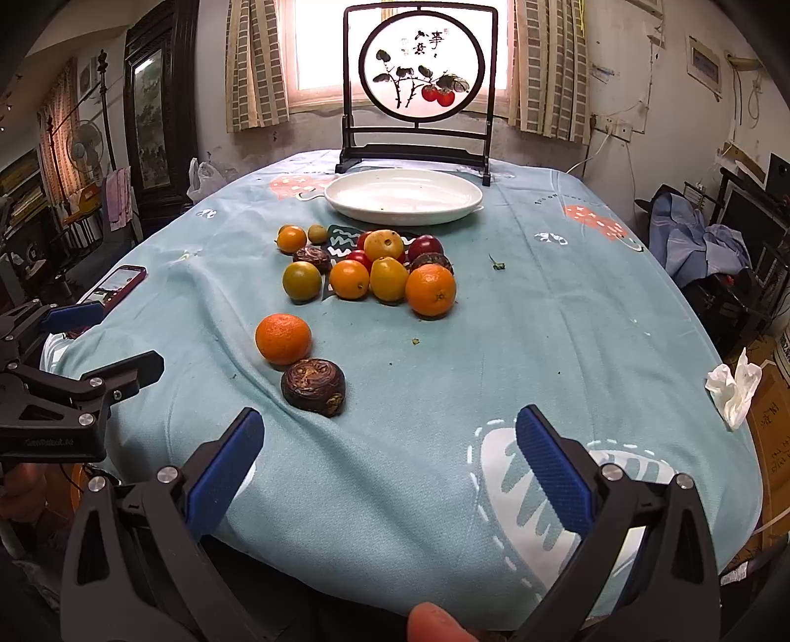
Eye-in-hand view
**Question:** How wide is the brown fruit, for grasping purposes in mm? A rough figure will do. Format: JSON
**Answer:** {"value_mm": 44}

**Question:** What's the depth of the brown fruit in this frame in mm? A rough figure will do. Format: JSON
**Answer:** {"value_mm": 185}

